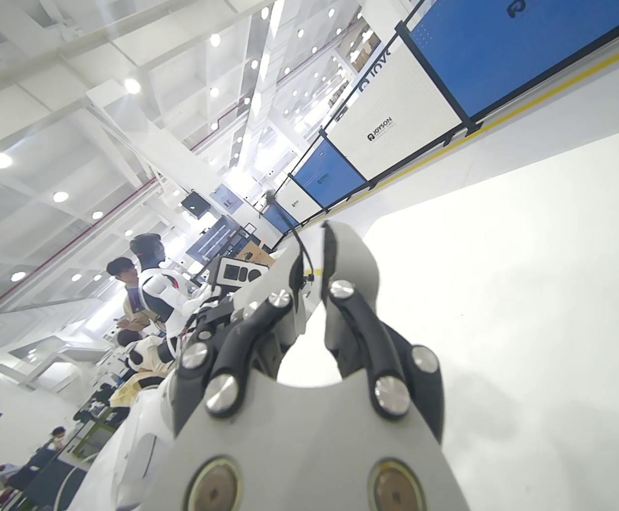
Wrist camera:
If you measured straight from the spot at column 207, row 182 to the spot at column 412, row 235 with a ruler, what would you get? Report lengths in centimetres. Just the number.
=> 547.5
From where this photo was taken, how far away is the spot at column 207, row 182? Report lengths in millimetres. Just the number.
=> 5041
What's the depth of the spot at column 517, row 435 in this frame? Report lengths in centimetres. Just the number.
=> 19.4
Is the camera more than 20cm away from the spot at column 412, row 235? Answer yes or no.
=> yes
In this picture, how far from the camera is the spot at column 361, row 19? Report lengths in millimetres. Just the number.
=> 6556
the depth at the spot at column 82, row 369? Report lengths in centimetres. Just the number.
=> 563.7
